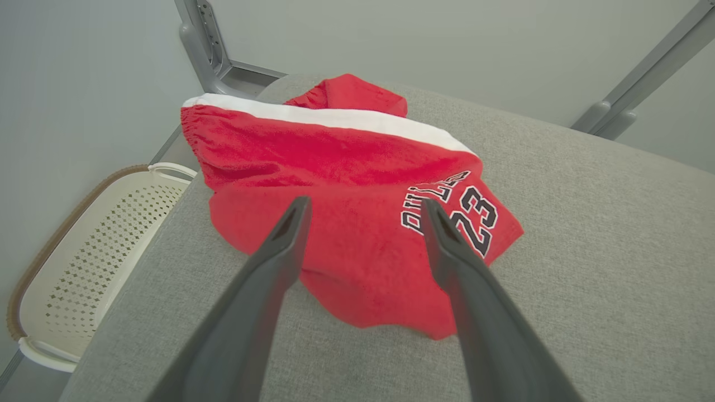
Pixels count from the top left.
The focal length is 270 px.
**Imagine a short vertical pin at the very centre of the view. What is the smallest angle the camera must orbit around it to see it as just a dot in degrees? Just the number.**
32

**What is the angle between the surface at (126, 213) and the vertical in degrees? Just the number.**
17

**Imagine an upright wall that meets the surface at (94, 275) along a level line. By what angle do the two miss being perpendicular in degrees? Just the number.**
86

